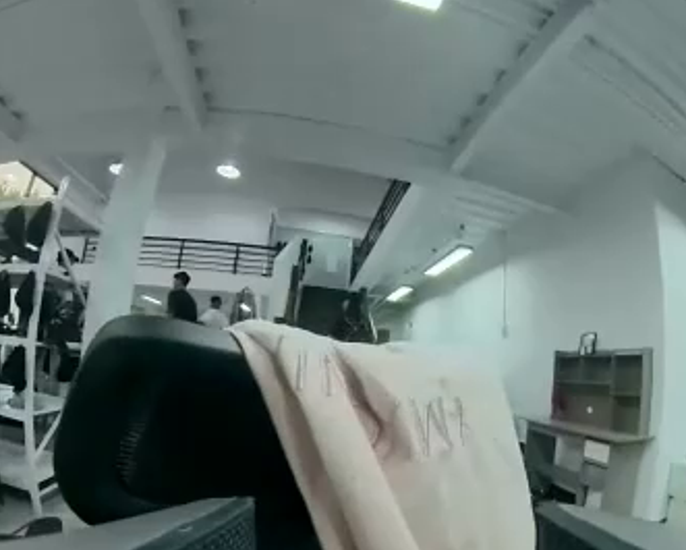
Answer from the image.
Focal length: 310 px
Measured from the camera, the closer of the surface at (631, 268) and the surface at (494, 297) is the surface at (631, 268).
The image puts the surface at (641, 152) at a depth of 1.83 metres.
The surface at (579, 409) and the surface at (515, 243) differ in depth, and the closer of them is the surface at (579, 409).
